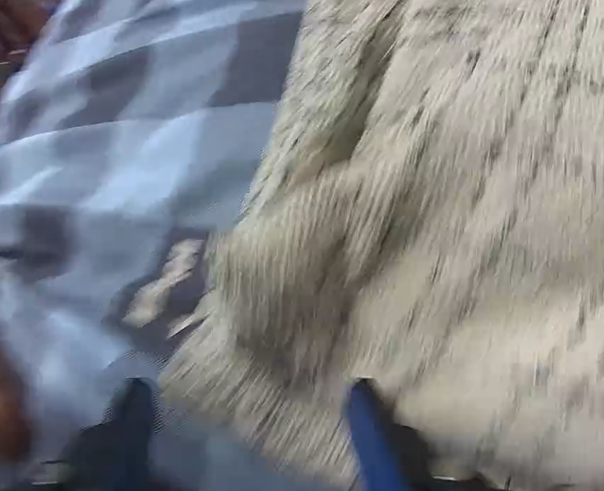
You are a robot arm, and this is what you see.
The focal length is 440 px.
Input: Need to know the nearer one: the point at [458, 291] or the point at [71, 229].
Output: The point at [458, 291].
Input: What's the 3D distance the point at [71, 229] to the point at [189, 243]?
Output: 89 mm.
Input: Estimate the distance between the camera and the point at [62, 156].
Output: 242 mm.
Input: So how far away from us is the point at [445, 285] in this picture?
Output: 108 mm.
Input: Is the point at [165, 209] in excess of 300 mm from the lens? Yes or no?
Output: No.
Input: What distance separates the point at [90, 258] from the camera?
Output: 198 mm.
